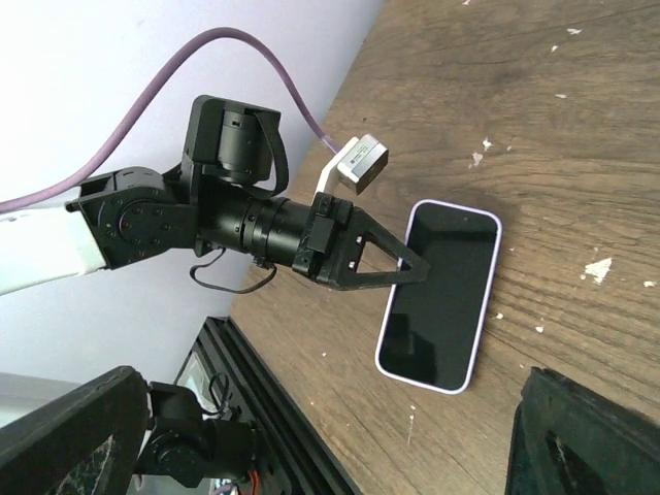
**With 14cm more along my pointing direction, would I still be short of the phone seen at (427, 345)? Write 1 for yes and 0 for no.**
1

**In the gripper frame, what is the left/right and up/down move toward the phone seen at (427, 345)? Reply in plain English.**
Shift 8.2cm to the right and 15.2cm down.

